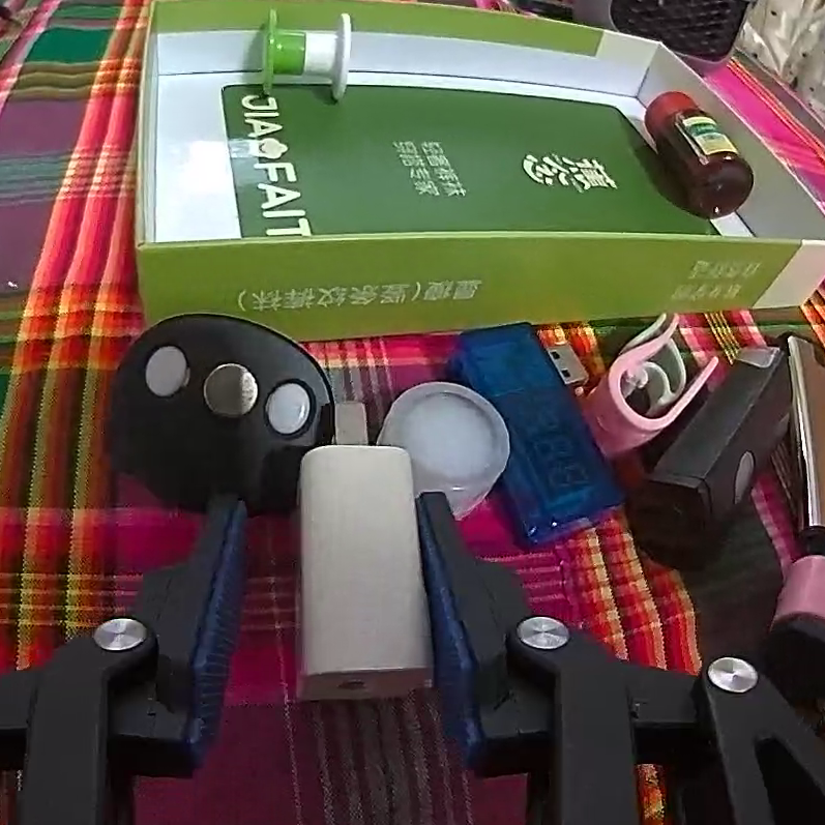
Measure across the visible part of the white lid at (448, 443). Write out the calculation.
Actual size ~ 2.7 cm
Opposite edges: (391, 404), (499, 479)
Size in pixels = sqrt((499 - 391)**2 + (479 - 404)**2) = 131 px
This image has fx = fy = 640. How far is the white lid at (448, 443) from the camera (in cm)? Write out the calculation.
Distance = focal length * actual size / size in pixels = 640 * 2.7 / 131 = 13.2 cm
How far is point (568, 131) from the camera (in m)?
0.243
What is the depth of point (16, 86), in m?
0.225
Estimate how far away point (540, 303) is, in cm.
16.3
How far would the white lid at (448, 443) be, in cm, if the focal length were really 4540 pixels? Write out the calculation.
Distance = focal length * actual size / size in pixels = 4540 * 2.7 / 131 = 93.6 cm
